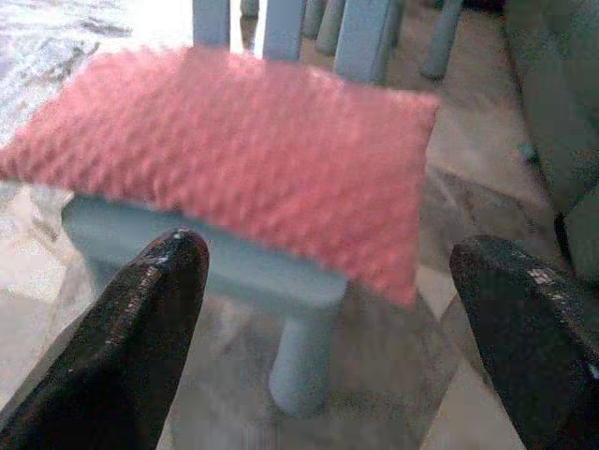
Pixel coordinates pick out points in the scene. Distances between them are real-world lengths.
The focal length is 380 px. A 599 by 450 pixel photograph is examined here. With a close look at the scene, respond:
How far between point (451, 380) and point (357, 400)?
0.16 meters

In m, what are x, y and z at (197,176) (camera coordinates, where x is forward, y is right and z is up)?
(0.319, -0.087, 0.040)

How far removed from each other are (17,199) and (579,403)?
0.90 metres

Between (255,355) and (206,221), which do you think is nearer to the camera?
(206,221)

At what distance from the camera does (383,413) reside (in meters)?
0.54

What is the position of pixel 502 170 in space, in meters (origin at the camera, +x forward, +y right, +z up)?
(0.899, 0.479, 0.130)

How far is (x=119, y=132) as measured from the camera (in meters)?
0.33

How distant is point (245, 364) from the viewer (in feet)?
1.86

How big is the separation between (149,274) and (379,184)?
0.27 meters

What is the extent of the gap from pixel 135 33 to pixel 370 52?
3.374ft

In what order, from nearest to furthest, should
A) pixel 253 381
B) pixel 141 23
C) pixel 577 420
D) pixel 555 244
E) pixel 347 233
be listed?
pixel 577 420
pixel 347 233
pixel 253 381
pixel 555 244
pixel 141 23

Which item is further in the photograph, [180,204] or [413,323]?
[413,323]

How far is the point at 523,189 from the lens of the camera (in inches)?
33.99

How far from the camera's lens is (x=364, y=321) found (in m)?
0.63

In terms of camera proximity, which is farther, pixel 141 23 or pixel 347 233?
pixel 141 23

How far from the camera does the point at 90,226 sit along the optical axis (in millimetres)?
344

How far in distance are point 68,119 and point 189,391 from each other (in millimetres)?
386

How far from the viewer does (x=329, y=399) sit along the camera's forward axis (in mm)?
545

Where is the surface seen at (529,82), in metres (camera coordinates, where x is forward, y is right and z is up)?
(0.967, 0.586, 0.367)

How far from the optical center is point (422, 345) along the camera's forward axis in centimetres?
61.4

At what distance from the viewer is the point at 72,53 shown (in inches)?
41.24

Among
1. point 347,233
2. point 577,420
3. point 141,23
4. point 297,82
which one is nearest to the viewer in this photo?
point 577,420

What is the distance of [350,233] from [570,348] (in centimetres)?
24.9
